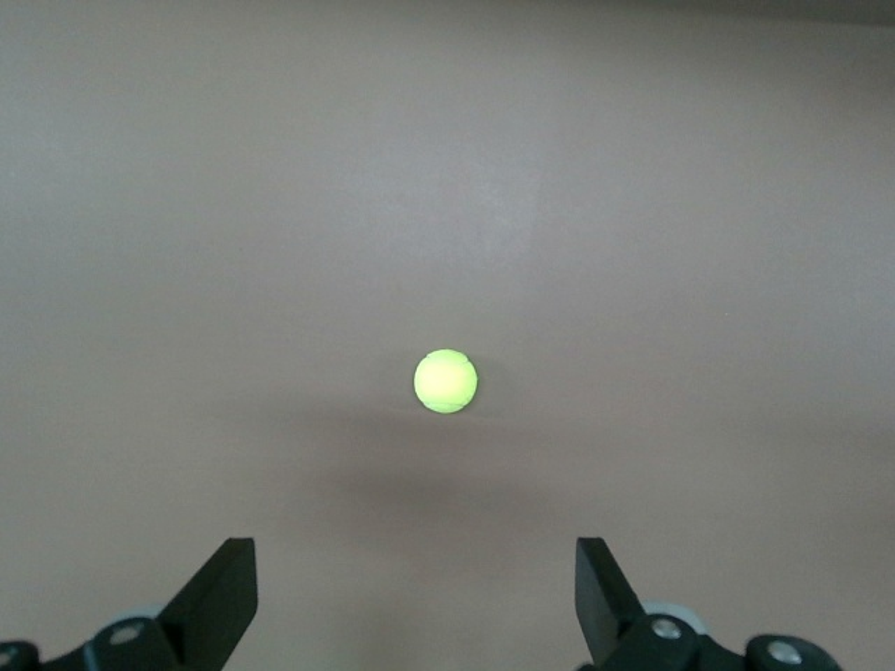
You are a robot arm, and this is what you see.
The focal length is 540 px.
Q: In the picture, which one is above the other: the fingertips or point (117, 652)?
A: the fingertips
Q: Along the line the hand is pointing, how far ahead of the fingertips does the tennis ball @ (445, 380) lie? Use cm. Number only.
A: 38.4
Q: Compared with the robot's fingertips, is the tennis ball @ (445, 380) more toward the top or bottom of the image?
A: top
